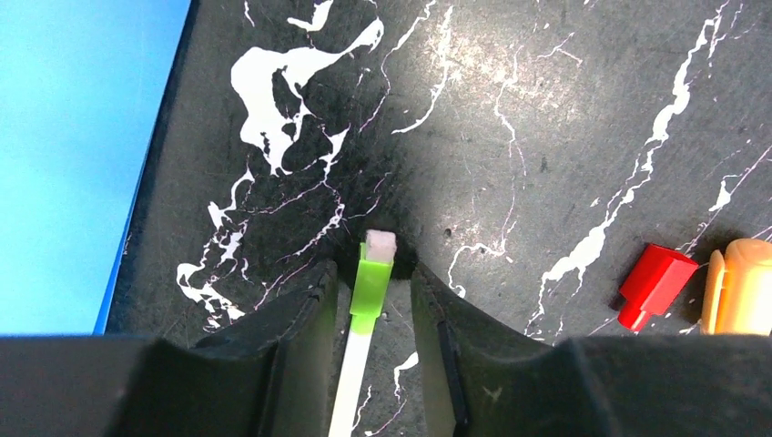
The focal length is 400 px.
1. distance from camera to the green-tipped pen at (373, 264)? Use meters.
~0.135 meters.
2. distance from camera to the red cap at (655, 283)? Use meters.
~0.144 meters.
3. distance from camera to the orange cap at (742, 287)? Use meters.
~0.137 meters.
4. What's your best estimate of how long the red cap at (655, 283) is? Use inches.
~1.4 inches.
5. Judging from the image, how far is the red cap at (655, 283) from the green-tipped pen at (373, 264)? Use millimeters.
~105 millimeters.
